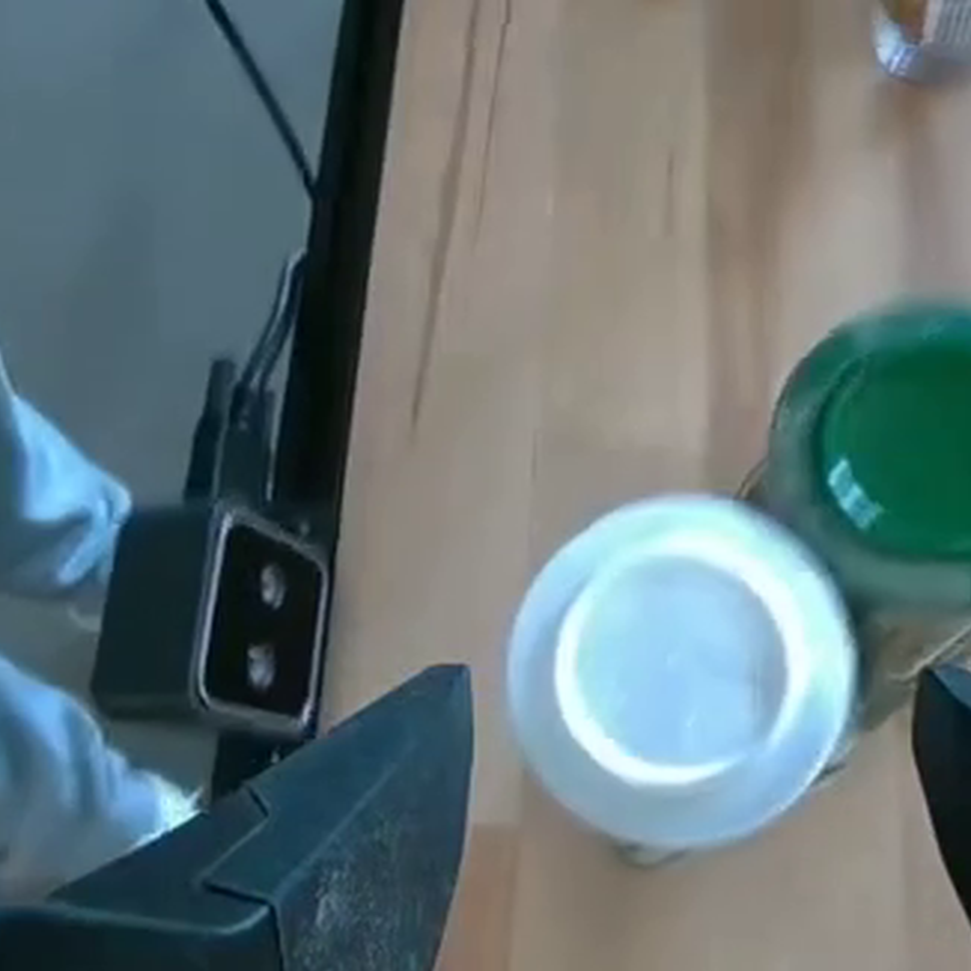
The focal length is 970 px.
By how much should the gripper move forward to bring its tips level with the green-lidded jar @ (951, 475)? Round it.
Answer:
1 inch.
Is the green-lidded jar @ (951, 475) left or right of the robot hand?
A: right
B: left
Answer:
A
